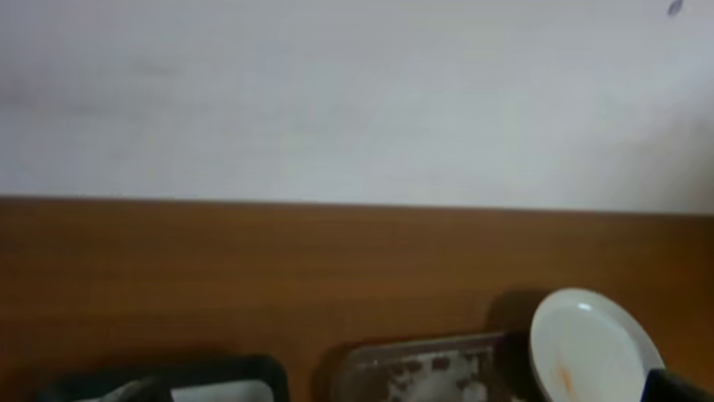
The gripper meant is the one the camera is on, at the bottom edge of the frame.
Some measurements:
What's the sideways correction so the jaws line up with the foamy tray seen at (401, 380)? A rough figure will do. Spell it out. One centimetre to the left.
Tool tip moves 20 centimetres along its heading. Still short of the foamy tray seen at (401, 380) afterwards? Answer yes or no. Yes.
